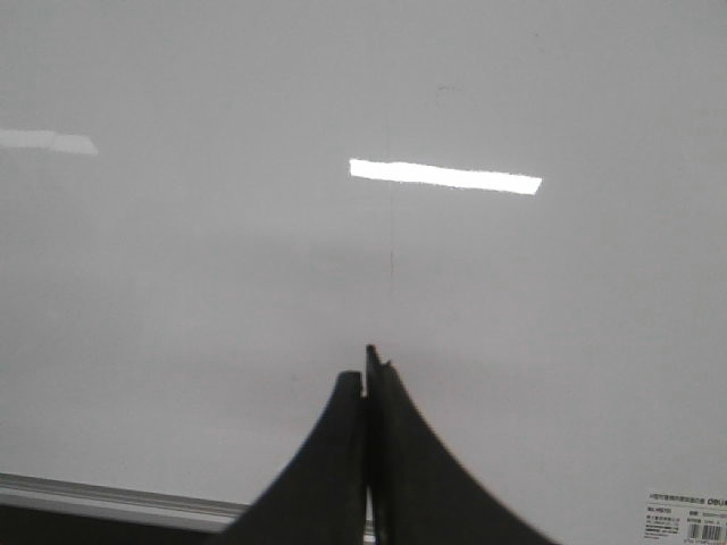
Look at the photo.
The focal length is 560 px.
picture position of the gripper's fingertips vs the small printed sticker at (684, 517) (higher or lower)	higher
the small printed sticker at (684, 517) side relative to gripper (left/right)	right
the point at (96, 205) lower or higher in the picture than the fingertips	higher
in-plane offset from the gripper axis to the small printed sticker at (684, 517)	17.8 centimeters right; 17.6 centimeters down
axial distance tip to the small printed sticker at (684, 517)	14.9 centimeters
